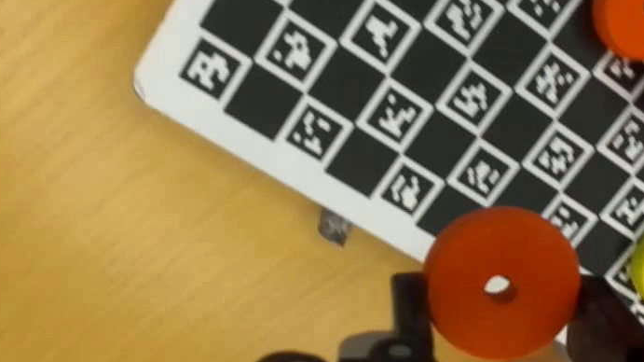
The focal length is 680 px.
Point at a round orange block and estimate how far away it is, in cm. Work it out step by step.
Location: (500, 264)
Edges: (492, 208), (514, 357)
Size in pixels = sqrt((514 - 492)^2 + (357 - 208)^2) = 151 px
Actual size: about 3.7 cm
Depth = focal length * actual size / size in pixels = 680 * 3.7 / 151 = 16.7 cm
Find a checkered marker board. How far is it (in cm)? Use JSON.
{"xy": [376, 54], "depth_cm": 22.6}
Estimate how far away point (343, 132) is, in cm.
23.5
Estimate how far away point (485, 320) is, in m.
0.165
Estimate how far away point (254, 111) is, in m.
0.228
